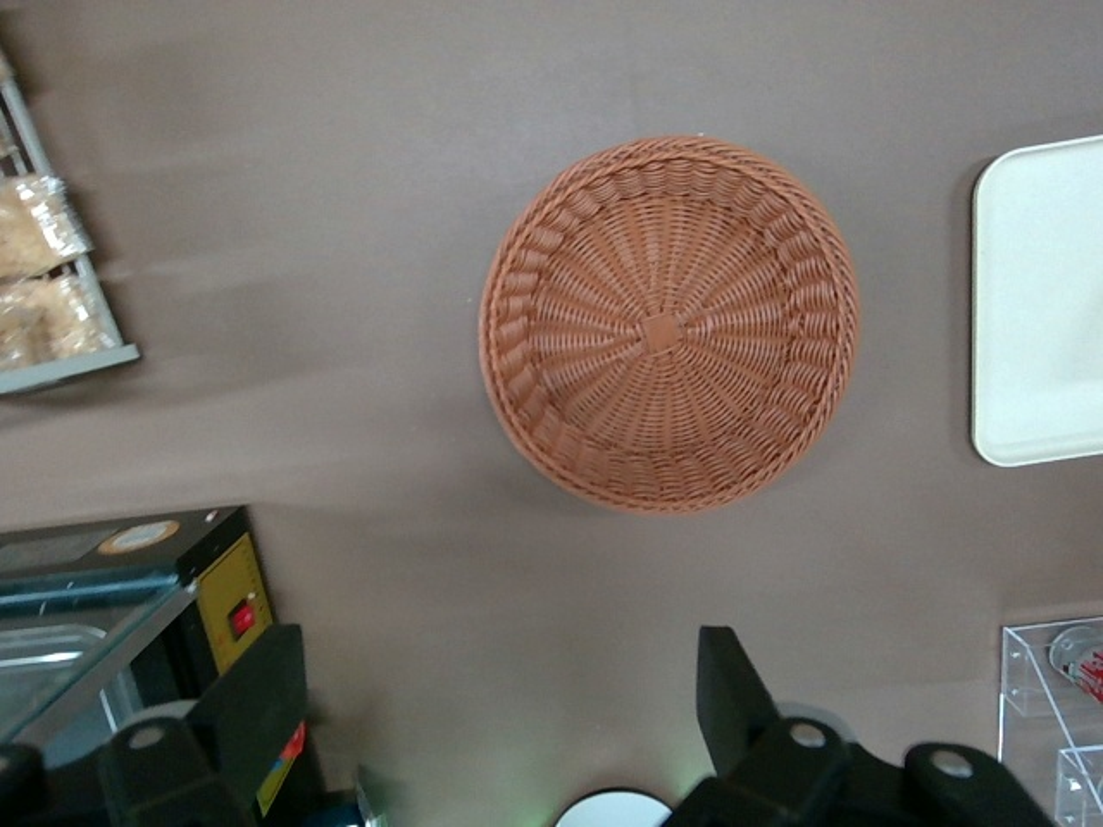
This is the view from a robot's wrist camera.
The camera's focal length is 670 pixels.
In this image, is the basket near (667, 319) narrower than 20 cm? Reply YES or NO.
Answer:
NO
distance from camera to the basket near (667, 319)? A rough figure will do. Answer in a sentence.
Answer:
The basket near (667, 319) has a depth from the camera of 56 cm.
